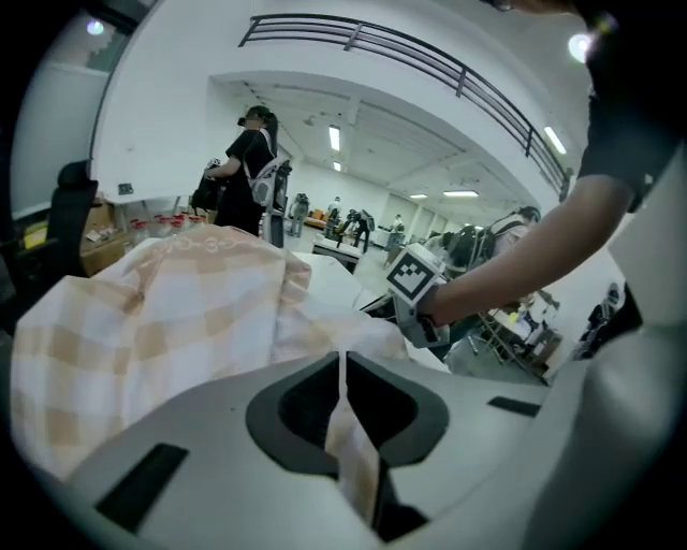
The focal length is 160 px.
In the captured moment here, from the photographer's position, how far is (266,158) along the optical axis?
0.931 metres

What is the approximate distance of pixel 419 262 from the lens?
0.734ft

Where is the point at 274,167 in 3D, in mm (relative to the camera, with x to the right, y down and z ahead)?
(-472, -770, 974)

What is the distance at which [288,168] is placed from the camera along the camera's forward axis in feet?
3.562

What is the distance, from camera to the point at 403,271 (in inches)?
9.16

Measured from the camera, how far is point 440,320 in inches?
8.76

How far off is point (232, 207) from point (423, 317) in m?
1.314

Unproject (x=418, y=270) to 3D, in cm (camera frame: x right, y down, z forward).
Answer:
(11.3, -0.8, 22.3)

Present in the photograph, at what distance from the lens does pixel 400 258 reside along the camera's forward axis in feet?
0.776

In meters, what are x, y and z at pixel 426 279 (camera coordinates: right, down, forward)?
(0.123, 0.006, 0.216)

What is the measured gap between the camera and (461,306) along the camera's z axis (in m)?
0.200

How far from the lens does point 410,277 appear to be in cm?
22.6

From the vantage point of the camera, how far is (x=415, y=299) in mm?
220

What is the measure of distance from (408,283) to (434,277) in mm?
38

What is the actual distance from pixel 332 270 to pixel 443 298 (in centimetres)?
40.3

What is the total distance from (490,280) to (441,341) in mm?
121

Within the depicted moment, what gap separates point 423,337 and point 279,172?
131.6cm
